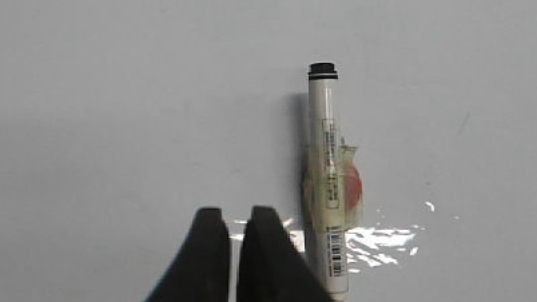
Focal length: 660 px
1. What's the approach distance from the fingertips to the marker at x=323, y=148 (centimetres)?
19.6 cm in the pointing direction.
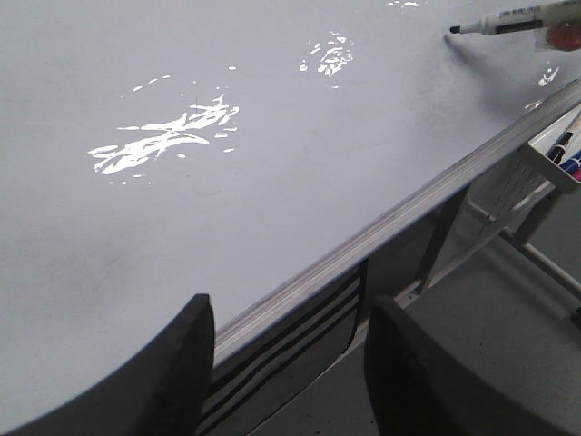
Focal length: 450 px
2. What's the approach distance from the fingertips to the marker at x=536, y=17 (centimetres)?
21.6 cm in the pointing direction.
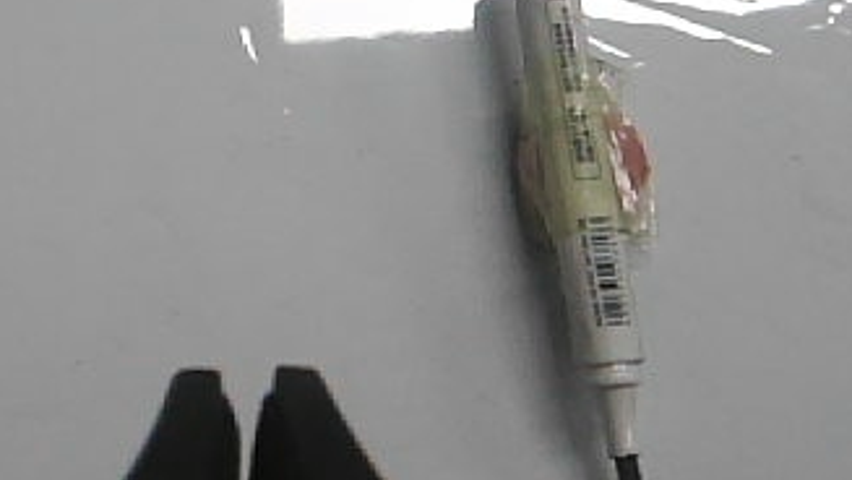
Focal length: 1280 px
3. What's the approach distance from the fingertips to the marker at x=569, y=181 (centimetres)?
16.5 cm in the pointing direction.
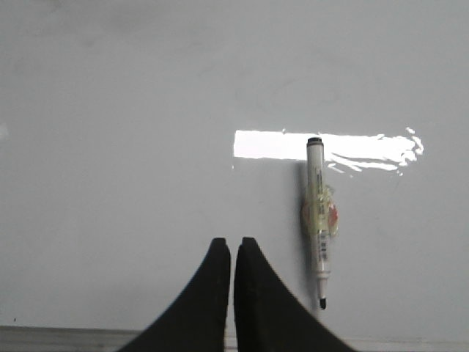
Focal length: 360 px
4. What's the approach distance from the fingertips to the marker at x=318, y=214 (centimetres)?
16.6 cm in the pointing direction.
